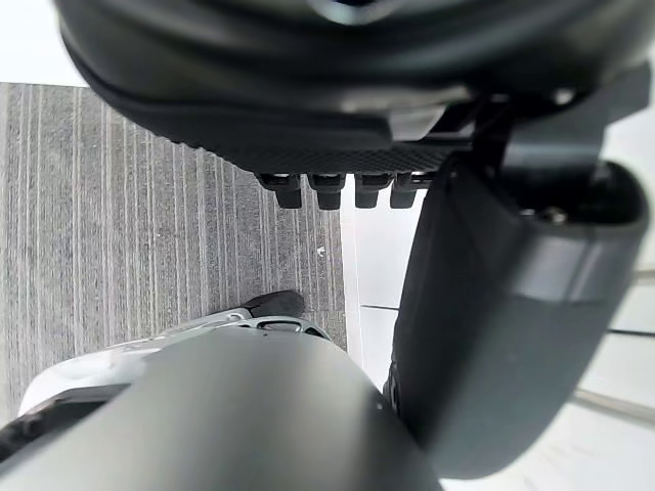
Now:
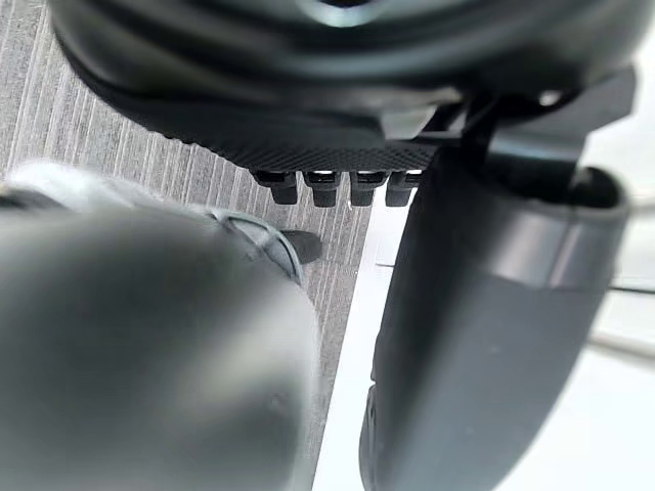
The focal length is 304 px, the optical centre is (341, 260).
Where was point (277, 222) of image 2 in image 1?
[253, 288]
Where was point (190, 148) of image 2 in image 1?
[148, 242]
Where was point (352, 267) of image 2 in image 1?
[338, 311]
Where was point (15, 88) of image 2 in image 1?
out of view
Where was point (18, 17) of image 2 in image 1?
out of view
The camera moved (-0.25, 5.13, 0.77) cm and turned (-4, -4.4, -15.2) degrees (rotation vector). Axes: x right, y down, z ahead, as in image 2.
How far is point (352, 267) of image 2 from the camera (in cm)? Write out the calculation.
In image 1: (338, 311)
Lens distortion: small
With the camera's turn undone = (338, 311) rotated by (4, 4.4, 15.2) degrees = (351, 290)
Shift in y = 290 − 267 = 23 px
Pixels from centre = 290 − 260 = 30 px
Depth = (focal length × move down − pixels from centre × move ahead) / shift = (304 × 5.13 − 30 × 0.77) / 23 = (1559.52 − 23.1) / 23 = 1536.42 / 23 = 66.8 cm
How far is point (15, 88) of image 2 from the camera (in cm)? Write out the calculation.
In image 1: out of view, so can't triangulate
Depth by eye ≈ 53.2 cm
